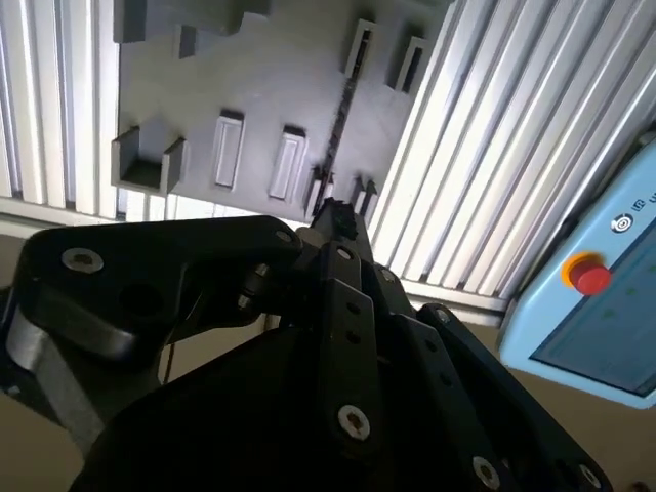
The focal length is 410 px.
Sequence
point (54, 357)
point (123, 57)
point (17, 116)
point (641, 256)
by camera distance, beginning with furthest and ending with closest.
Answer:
point (641, 256), point (17, 116), point (123, 57), point (54, 357)

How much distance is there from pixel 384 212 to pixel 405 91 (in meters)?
0.106

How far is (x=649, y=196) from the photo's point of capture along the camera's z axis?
0.319m

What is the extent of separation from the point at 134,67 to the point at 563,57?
0.307 metres

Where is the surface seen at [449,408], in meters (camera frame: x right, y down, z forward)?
(0.022, 0.030, 0.074)

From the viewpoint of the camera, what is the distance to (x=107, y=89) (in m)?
0.290

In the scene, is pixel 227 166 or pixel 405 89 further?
pixel 227 166

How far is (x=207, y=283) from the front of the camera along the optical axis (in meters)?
0.093

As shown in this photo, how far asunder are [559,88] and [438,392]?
0.315 metres

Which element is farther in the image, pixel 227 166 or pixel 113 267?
pixel 227 166

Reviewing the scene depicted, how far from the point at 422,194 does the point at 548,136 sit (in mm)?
108

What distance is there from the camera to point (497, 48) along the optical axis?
0.951 ft

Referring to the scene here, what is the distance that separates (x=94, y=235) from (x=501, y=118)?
12.36 inches

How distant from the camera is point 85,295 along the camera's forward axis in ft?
0.216

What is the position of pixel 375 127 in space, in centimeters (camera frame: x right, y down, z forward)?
(3.7, -8.9, 30.6)

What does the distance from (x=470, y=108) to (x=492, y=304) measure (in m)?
0.200

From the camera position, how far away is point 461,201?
35.0 cm

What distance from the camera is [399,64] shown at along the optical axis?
0.935 ft

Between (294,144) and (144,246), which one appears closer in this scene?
(144,246)

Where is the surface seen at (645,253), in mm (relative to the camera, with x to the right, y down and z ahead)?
(278, 7, 350)

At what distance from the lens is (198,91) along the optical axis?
0.941 feet

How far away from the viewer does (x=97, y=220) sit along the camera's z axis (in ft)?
1.122

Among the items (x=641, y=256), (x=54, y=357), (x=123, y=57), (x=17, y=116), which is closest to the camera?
(x=54, y=357)
